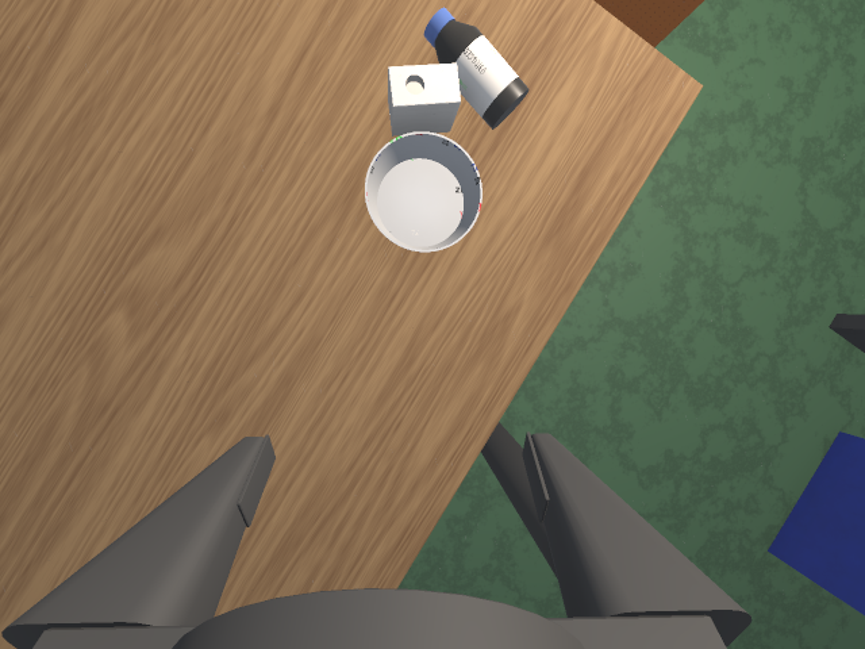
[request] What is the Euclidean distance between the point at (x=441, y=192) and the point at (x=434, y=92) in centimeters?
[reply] 9 cm
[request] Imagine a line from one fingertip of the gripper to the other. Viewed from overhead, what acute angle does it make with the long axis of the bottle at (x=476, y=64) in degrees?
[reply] 46 degrees
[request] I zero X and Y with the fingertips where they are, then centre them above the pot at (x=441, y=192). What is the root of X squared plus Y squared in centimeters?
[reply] 15 cm
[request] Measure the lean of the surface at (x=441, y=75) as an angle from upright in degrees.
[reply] 90 degrees
